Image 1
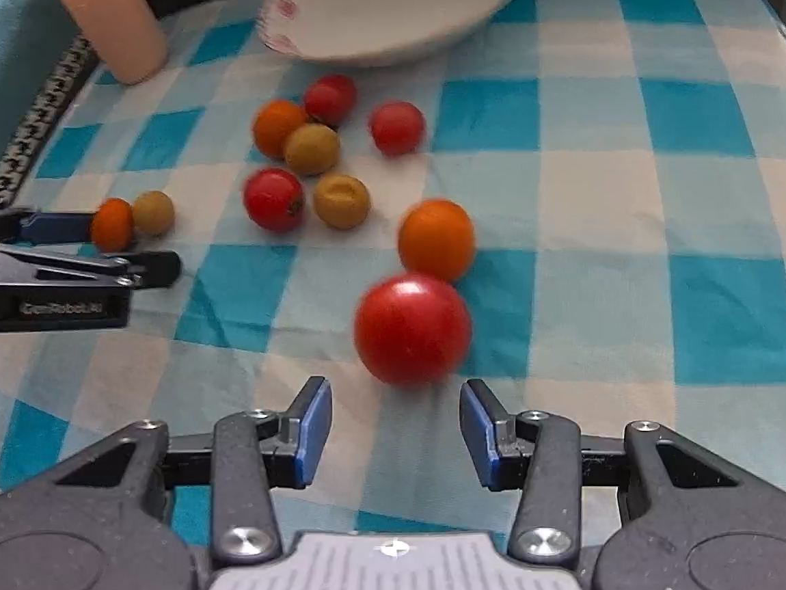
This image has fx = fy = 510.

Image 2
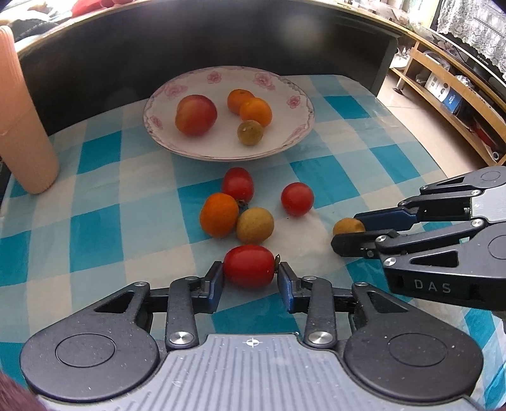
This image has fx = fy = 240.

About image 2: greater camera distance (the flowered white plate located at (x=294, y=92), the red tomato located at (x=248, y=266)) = flowered white plate
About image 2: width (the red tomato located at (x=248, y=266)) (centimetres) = 3.2
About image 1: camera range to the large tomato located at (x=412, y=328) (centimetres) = 16.8
